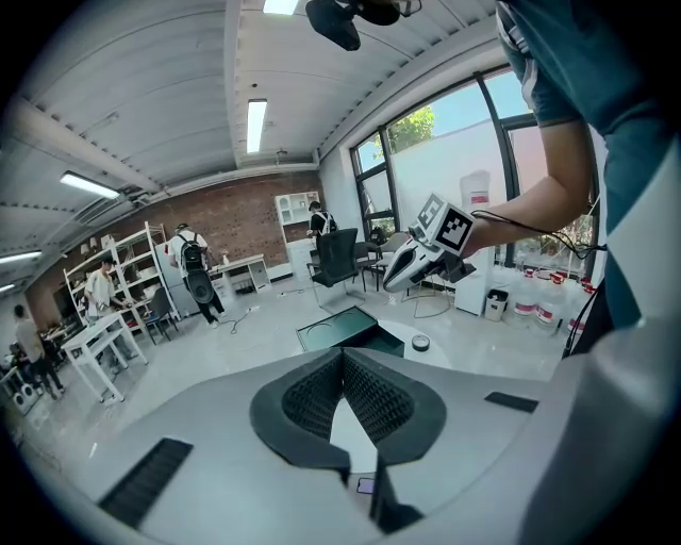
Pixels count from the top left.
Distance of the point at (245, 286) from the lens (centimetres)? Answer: Approximately 369 cm.
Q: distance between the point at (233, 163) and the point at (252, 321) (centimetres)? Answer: Approximately 364 cm.
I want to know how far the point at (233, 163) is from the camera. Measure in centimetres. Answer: Approximately 301 cm.
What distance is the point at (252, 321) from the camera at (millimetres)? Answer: Approximately 2200 mm.
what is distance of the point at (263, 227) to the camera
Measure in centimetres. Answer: Approximately 377 cm.
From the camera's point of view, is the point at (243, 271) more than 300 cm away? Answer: Yes.
